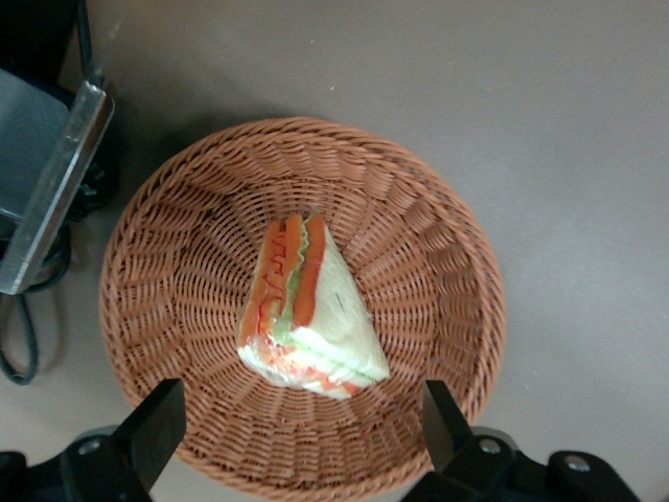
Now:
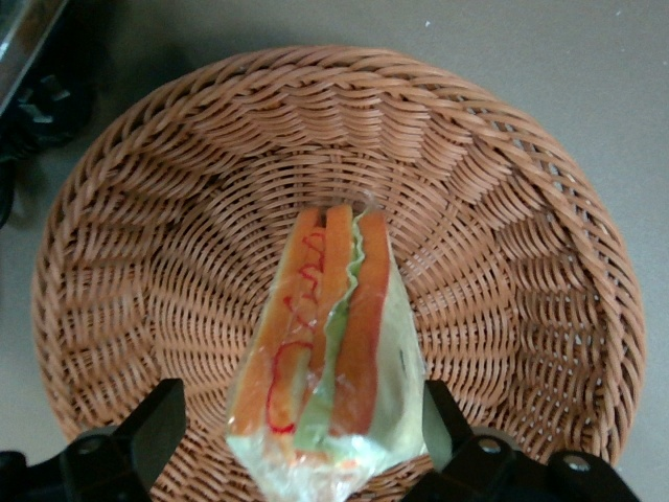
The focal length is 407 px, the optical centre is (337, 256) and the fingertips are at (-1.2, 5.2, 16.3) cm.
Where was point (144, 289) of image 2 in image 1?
[171, 298]
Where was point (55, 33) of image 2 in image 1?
[103, 137]
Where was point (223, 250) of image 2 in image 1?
[222, 260]
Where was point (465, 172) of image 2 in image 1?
[370, 180]
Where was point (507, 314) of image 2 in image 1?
[424, 271]
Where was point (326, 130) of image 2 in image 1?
[277, 168]
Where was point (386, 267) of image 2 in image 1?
[322, 247]
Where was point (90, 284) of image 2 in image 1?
[136, 298]
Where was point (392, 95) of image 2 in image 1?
[310, 143]
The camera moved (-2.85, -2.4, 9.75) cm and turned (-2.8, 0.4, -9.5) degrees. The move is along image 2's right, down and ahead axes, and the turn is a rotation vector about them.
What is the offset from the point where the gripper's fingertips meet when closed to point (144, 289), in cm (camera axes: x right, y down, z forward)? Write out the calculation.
Match in image 1: (171, 298)
Lens distortion: small
Without the rotation = (171, 298) rotated by (2.8, -0.4, 9.5) degrees = (165, 250)
Shift in y = 250 - 289 = -39 px
Pixels from centre = 250 - 256 = -6 px
Depth = (focal length * move down - pixels from centre * move ahead) / shift = (407 * (-2.4) - (-6) * 9.75) / (-39) = (-976.8 - (-58.5)) / (-39) = -918.3 / (-39) = 23.5 cm
Right of the camera = (x - centre x) * depth / focal length = (144 - 337) * 23.5 / 407 = -11.1 cm
Down from the camera = (y - centre y) * depth / focal length = (289 - 256) * 23.5 / 407 = 1.9 cm
From the fingertips = (right, down, depth) - fingertips = (-11.1, 1.9, 23.5) - (-1.2, 5.2, 16.3) = (-9.9, -3.3, 7.2) cm
Between the fingers? no
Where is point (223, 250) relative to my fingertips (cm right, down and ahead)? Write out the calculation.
Match in image 1: (222, 260)
Lens distortion: small
Without the rotation = (222, 260) rotated by (2.8, -0.4, 9.5) degrees = (221, 221)
Shift in y = 221 - 250 = -29 px
Pixels from centre = 221 - 256 = -35 px
Depth = (focal length * move down - pixels from centre * move ahead) / shift = (407 * (-2.4) - (-35) * 9.75) / (-29) = (-976.8 - (-341.25)) / (-29) = -635.55 / (-29) = 21.9 cm
Right of the camera = (x - centre x) * depth / focal length = (223 - 337) * 21.9 / 407 = -6.1 cm
Down from the camera = (y - centre y) * depth / focal length = (250 - 256) * 21.9 / 407 = -0.3 cm
From the fingertips = (right, down, depth) - fingertips = (-6.1, -0.3, 21.9) - (-1.2, 5.2, 16.3) = (-4.9, -5.5, 5.6) cm
Between the fingers? no
